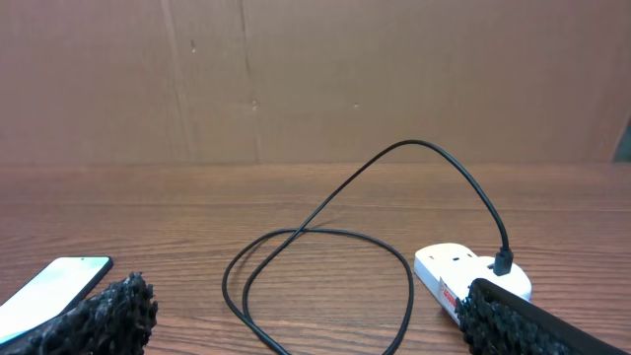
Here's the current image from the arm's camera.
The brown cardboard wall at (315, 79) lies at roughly 22.7 inches from the camera.
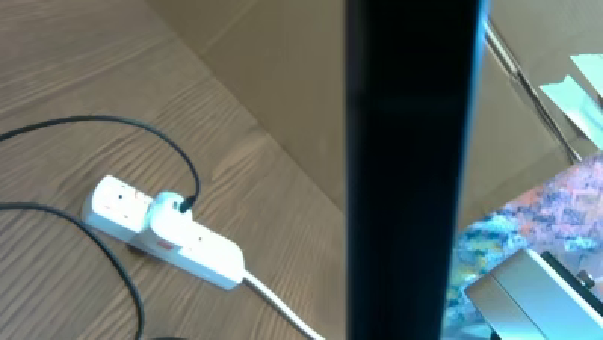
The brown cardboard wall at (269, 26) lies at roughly 35.9 inches from the camera.
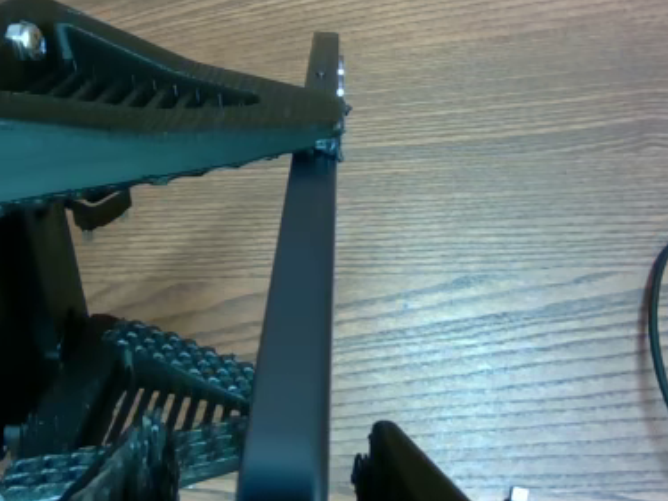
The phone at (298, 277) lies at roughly 3.0 inches from the camera.
